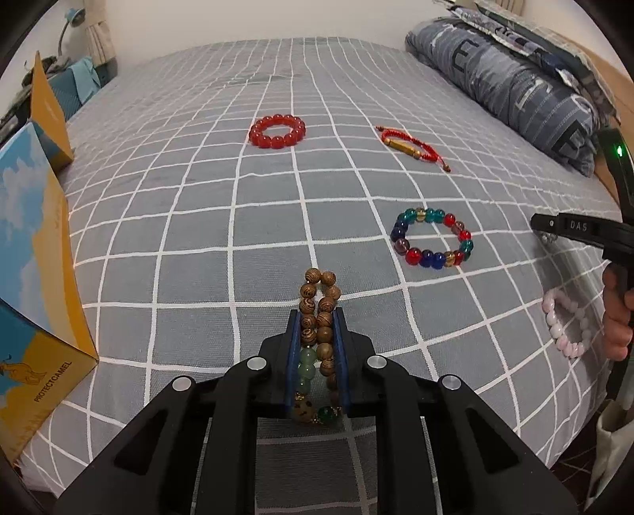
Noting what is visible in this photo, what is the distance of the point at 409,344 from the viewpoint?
0.380 ft

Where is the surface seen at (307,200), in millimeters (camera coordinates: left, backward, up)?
(6, -172, 43)

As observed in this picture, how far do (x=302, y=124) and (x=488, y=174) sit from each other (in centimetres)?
23.5

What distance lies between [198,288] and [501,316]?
0.632 ft

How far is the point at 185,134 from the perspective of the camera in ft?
0.80

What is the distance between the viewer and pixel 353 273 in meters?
0.14

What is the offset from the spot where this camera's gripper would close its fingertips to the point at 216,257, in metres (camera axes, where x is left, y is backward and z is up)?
(0.061, -0.010, 0.037)

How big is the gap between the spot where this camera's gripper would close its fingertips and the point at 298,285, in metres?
0.02

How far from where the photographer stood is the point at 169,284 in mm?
127

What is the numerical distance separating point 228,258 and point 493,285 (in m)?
0.18

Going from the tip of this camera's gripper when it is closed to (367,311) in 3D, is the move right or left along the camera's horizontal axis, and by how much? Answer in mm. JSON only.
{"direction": "right", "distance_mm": 28}

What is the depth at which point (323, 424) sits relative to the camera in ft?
0.30

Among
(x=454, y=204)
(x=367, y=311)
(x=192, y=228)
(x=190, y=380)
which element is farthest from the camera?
(x=454, y=204)

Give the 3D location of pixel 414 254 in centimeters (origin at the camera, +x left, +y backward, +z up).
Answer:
(-6.2, -14.4, 0.4)

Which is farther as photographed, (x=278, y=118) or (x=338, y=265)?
(x=278, y=118)

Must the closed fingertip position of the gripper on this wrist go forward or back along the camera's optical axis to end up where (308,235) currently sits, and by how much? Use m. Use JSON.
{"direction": "forward", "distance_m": 0.024}

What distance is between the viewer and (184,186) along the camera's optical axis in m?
0.18

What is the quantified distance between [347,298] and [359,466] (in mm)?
88

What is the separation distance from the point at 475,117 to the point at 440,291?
56.2 centimetres

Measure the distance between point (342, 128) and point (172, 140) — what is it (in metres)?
0.21

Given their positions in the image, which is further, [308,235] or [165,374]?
[308,235]

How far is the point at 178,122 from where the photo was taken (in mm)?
275

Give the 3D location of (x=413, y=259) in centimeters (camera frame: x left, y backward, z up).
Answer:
(-6.1, -14.4, 0.1)

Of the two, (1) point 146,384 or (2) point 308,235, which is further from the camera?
(2) point 308,235

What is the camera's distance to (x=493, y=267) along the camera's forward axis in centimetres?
15.0

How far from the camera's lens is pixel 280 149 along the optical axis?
0.712 ft

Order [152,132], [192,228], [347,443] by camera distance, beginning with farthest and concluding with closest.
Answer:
[152,132] > [192,228] > [347,443]
